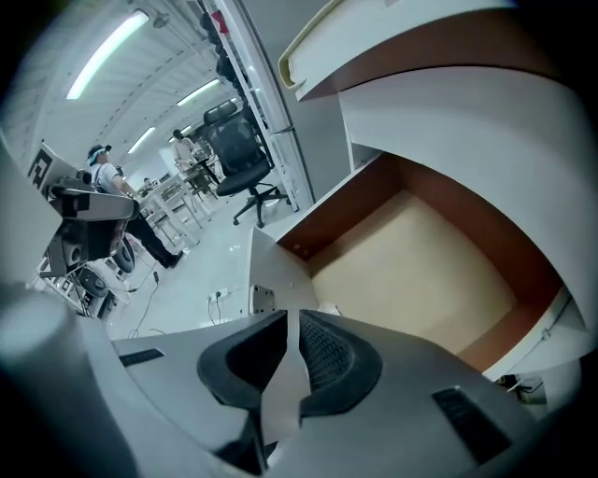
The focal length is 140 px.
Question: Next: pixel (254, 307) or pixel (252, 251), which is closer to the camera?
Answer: pixel (254, 307)

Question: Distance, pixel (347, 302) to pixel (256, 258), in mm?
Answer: 167 mm

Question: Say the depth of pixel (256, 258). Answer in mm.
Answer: 214 mm

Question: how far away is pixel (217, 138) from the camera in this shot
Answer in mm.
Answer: 1138 mm

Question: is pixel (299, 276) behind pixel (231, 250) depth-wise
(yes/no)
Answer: no

